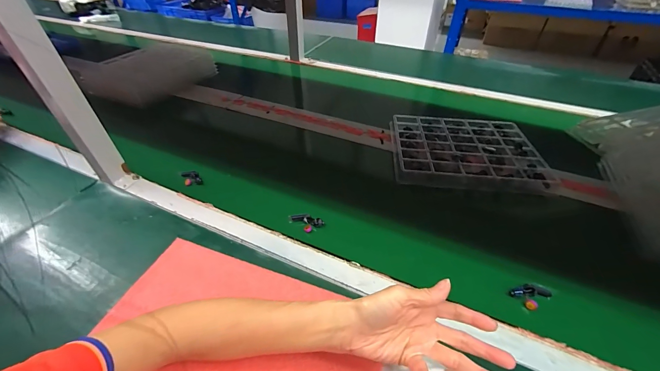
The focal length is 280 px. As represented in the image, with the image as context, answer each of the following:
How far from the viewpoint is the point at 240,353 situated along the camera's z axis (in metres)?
0.292

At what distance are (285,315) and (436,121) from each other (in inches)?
22.69

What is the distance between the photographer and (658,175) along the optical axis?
0.424m

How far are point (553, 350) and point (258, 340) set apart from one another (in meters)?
0.343

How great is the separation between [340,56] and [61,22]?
63.84 inches

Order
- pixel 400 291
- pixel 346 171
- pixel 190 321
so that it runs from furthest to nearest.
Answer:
pixel 346 171
pixel 190 321
pixel 400 291

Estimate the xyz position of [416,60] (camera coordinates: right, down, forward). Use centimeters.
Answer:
(37.4, -54.2, 123.2)

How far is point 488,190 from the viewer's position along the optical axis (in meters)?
0.531

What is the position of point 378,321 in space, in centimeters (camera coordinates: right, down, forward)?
(4.4, 12.3, 25.6)

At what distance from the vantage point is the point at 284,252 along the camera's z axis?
17.15 inches

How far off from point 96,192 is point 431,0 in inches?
103.50

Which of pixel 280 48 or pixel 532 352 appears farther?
pixel 280 48

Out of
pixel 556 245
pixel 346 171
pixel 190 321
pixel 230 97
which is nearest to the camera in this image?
pixel 190 321

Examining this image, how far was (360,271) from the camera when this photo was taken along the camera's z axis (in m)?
0.412

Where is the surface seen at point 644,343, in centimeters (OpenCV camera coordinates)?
(38.1, 19.1, 34.4)

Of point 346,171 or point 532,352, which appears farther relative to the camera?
point 346,171

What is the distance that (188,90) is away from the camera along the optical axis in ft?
2.825

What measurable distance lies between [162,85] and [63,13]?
1.456 metres

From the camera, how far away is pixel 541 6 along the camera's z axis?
6.968 feet

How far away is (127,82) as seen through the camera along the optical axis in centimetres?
83.3

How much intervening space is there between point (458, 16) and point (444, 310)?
269.2 centimetres

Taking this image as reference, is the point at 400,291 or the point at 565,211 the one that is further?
the point at 565,211

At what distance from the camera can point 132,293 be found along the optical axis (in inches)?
15.01
